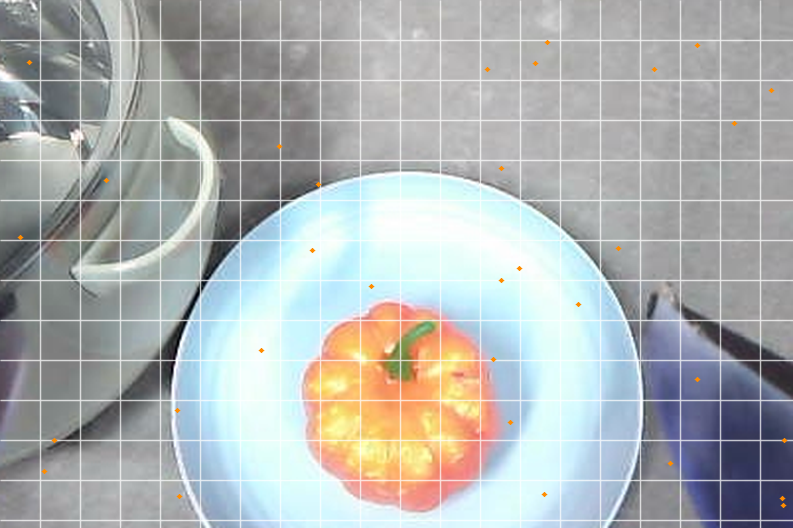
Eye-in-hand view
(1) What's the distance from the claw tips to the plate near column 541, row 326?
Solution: ~29cm
